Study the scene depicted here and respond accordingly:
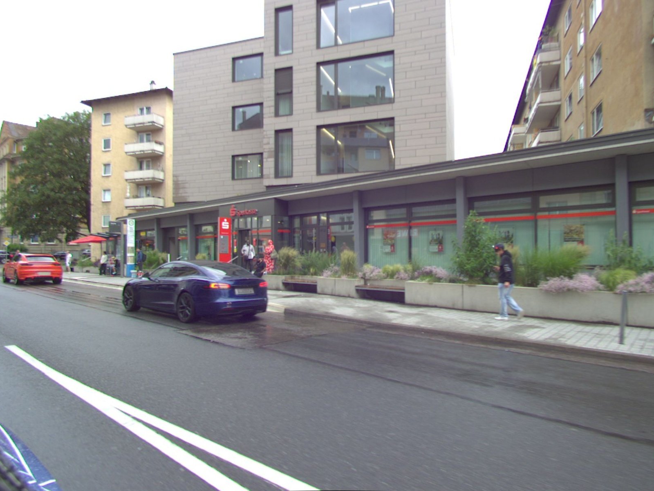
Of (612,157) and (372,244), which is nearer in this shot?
(612,157)

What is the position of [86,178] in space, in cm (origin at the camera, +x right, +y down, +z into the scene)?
(-2730, -740, 4712)

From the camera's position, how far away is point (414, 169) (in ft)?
55.8

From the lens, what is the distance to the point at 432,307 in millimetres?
11878

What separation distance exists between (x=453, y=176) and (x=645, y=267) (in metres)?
7.30

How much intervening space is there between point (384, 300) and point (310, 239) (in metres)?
11.7

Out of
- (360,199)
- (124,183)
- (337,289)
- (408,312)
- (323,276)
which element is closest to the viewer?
(408,312)

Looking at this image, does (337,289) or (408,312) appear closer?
(408,312)

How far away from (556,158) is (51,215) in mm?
49405

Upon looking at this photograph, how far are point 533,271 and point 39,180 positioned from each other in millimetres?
52543

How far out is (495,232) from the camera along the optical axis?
12.2 metres

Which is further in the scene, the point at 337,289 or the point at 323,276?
the point at 323,276

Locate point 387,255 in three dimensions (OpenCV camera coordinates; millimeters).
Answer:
(2816, 471, 18818)

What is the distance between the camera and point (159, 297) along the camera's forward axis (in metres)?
10.3

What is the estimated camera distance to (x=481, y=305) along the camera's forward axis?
10934 mm

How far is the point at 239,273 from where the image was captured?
397 inches

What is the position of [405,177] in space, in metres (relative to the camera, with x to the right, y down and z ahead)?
(3.16, -2.65, 16.21)

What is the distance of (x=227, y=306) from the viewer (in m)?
8.53

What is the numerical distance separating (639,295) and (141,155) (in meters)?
42.9

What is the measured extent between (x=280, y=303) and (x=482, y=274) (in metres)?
5.81

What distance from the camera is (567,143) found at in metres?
13.2

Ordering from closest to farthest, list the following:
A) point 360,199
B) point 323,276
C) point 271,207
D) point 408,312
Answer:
point 408,312
point 323,276
point 360,199
point 271,207

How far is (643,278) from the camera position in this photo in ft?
28.7
